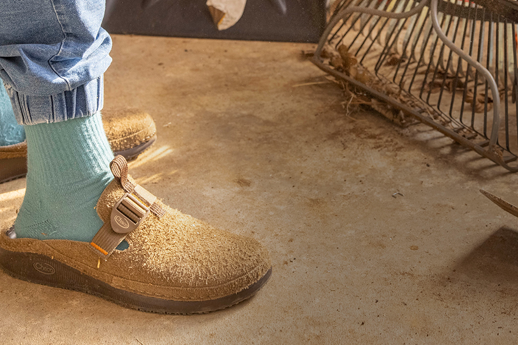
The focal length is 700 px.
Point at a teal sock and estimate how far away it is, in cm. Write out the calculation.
Position in the image: (65, 180)
Edges: (50, 239), (79, 118)
Size in pixels = sqrt((79 - 50)^2 + (239 - 118)^2) = 124 px
True size: about 12.7 cm
Depth = focal length * true size / size in pixels = 700 * 12.7 / 124 = 71.7 cm
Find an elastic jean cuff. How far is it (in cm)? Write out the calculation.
Position in the image: (57, 104)
Edges: (14, 111), (103, 96)
Size in pixels = sqrt((103 - 14)^2 + (111 - 96)^2) = 90 px
True size: about 8.6 cm
Depth = focal length * true size / size in pixels = 700 * 8.6 / 90 = 66.9 cm
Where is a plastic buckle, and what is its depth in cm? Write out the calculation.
Position in the image: (128, 214)
Edges: (114, 231), (139, 200)
Size in pixels = sqrt((139 - 114)^2 + (231 - 200)^2) = 40 px
True size: about 4.0 cm
Depth = focal length * true size / size in pixels = 700 * 4.0 / 40 = 70.0 cm
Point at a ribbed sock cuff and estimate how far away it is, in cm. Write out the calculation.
Position in the image: (68, 150)
Edges: (28, 155), (108, 144)
Size in pixels = sqrt((108 - 28)^2 + (155 - 144)^2) = 81 px
True size: about 8.2 cm
Depth = focal length * true size / size in pixels = 700 * 8.2 / 81 = 70.9 cm
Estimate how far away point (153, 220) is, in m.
0.73
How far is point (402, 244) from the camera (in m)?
0.83
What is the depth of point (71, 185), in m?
0.72
